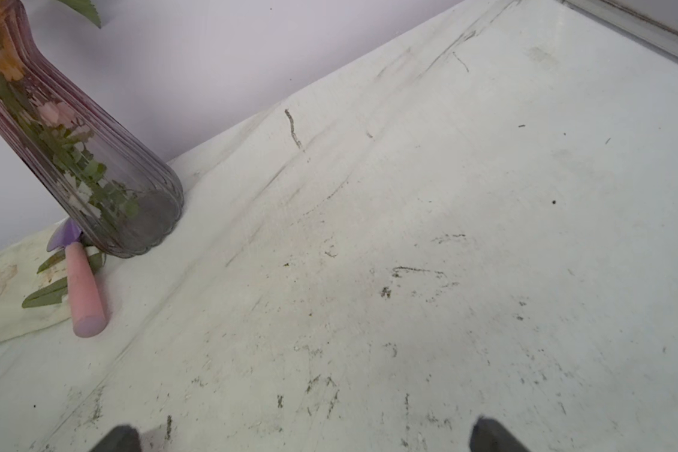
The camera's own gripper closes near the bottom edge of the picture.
(1) how far left or right do the fingers have to go to be in line with the pink-handled trowel near (86, 291)
Answer in mm.
Solution: left: 190 millimetres
(2) Tell me the distance from the viewpoint to the pink-handled trowel near (86, 291). Answer in mm.
Solution: 366 millimetres
